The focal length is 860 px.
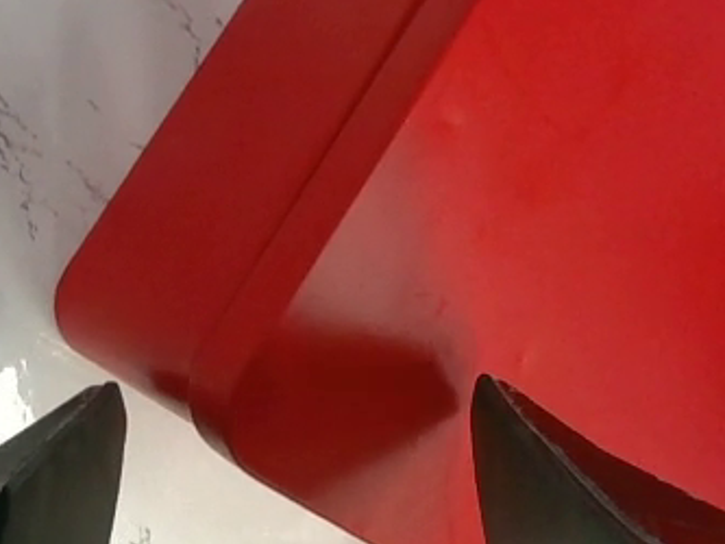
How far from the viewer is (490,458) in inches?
5.36

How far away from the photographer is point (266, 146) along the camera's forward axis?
0.15 m

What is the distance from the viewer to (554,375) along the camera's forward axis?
0.17 metres

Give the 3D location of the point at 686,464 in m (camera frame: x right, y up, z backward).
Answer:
(0.081, -0.048, -0.217)

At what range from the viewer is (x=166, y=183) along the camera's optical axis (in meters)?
0.16

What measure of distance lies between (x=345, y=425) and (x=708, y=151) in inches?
4.31

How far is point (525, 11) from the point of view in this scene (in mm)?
146

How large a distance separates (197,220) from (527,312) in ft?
0.21

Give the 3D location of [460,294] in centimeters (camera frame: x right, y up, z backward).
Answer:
(1.7, -0.4, -14.8)

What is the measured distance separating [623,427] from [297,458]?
0.09 m

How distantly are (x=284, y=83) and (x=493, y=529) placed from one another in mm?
87

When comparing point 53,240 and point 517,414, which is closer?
point 517,414

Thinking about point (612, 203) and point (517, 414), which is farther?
point (612, 203)

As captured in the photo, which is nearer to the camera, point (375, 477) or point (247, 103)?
point (375, 477)

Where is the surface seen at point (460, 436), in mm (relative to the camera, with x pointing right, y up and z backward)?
(17, -30, -155)

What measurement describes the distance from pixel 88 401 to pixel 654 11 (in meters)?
0.13

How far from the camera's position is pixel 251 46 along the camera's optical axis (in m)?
0.17

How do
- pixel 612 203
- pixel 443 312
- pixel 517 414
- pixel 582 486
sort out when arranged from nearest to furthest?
pixel 582 486 < pixel 517 414 < pixel 443 312 < pixel 612 203

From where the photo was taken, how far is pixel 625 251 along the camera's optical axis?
17.9 centimetres

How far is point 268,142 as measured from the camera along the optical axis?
0.15m

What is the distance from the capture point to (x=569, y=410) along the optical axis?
6.97 inches

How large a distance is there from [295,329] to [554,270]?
0.198 feet

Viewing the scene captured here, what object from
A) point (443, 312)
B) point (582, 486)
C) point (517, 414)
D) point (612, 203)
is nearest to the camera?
point (582, 486)
